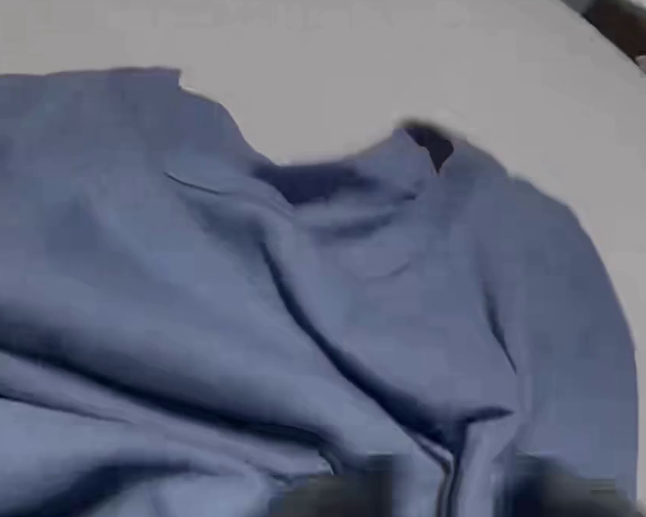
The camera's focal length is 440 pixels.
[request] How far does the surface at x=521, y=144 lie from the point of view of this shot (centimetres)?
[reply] about 24.4 centimetres
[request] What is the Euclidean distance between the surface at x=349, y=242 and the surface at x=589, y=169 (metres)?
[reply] about 0.188 metres
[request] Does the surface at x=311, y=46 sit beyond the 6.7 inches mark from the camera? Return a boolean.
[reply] true
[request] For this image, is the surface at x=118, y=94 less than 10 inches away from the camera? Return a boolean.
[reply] true
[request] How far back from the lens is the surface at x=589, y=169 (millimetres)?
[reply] about 247 millimetres
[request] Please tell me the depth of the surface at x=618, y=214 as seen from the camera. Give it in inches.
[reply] about 8.8 inches
